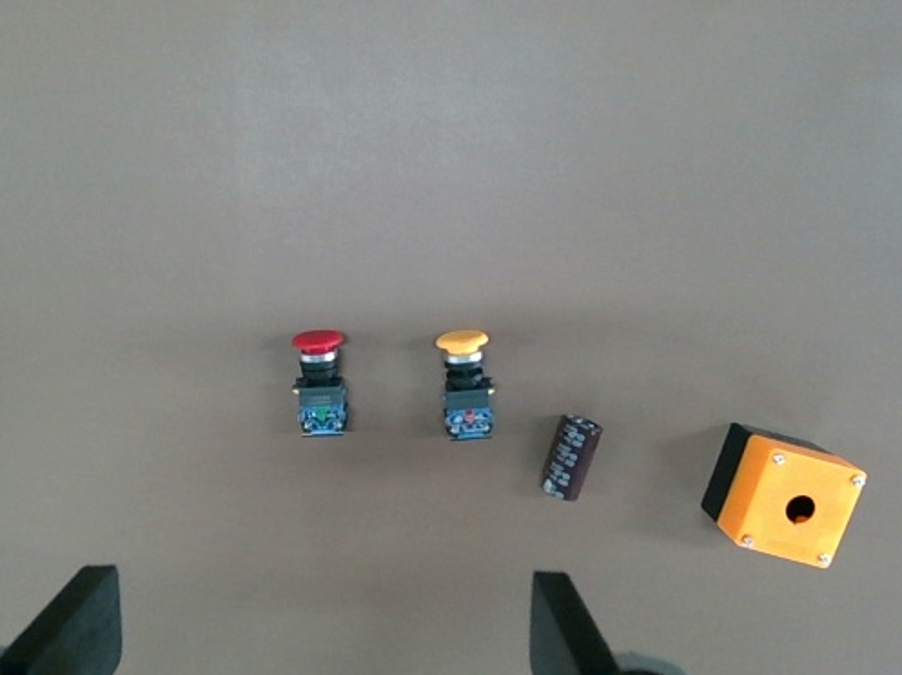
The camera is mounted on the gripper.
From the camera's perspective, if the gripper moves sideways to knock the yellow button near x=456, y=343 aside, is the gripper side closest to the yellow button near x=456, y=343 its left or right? right
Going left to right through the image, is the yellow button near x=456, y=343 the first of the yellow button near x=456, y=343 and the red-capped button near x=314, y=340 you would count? no
